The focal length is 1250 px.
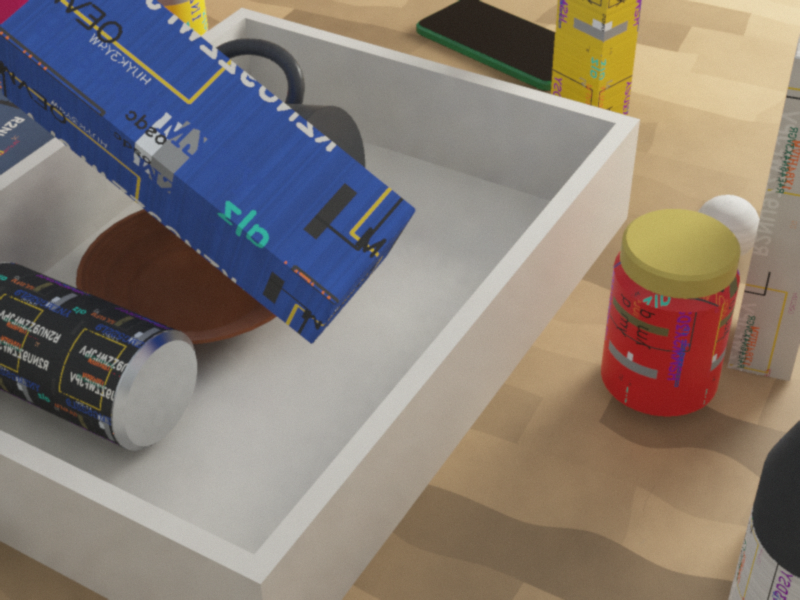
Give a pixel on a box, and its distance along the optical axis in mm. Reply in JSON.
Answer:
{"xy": [204, 151], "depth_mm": 603}

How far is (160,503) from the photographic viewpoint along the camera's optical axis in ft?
2.071

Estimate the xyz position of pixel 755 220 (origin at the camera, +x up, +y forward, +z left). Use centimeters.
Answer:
(4.8, 75.8, -21.5)

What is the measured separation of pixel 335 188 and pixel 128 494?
17.8 cm

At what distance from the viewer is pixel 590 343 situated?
0.723 meters

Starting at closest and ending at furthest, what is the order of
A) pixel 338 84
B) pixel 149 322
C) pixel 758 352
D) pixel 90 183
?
pixel 149 322, pixel 758 352, pixel 90 183, pixel 338 84

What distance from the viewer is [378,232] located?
0.611 meters

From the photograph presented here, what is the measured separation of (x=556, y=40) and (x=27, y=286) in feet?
1.337

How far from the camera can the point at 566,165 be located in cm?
80.1

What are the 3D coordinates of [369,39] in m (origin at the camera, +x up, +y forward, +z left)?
(0.208, 1.001, 0.024)

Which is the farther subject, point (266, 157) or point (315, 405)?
point (315, 405)

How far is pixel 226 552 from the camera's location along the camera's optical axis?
20.35 inches

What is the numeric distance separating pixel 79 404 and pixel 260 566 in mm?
167

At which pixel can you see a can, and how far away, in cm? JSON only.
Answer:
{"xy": [92, 359], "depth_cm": 62.4}

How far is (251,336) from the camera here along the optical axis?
72.6cm

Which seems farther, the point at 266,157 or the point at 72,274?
the point at 72,274

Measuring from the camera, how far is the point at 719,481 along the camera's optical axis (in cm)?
64.1

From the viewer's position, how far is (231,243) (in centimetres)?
61.6

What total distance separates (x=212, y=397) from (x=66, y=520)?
0.140 m
